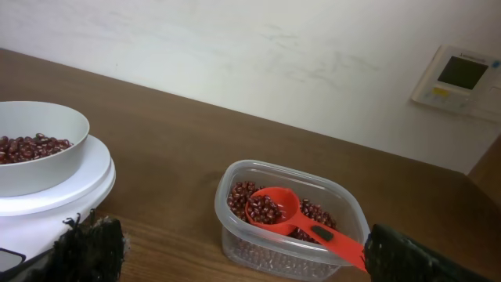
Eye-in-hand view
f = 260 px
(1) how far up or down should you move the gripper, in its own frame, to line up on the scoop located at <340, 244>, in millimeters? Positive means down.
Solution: 103
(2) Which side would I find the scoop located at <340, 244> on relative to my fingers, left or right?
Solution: right
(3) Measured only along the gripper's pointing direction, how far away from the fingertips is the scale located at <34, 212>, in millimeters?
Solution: 111
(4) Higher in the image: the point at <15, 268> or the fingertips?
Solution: the fingertips
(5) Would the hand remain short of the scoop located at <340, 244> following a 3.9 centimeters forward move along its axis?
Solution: yes
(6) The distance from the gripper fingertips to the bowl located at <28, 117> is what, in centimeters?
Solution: 32.6
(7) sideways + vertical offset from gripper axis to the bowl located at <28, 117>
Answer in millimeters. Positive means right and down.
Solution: -255, 26
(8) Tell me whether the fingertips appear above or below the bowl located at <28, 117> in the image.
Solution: below
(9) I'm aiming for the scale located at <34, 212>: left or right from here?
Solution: left
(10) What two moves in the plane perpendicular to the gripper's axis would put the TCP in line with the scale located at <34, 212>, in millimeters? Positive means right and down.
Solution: -200, 87
